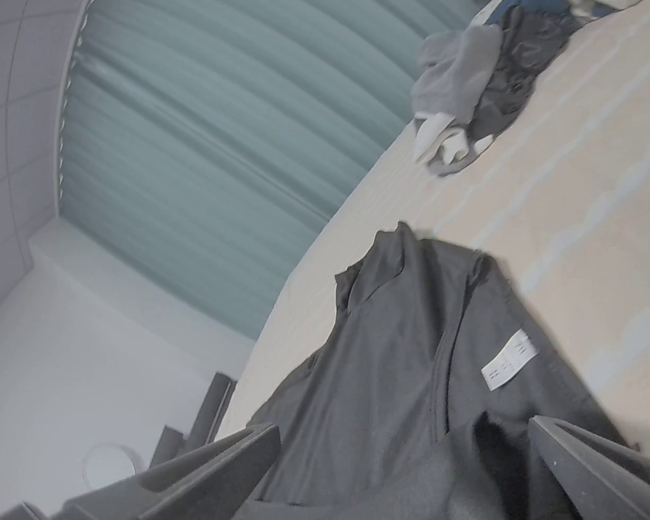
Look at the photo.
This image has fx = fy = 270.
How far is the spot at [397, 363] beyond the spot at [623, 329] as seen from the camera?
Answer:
5.3 in.
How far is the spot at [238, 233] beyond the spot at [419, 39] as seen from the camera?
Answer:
34.3 in.
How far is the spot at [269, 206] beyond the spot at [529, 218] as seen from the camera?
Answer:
68.5 in.
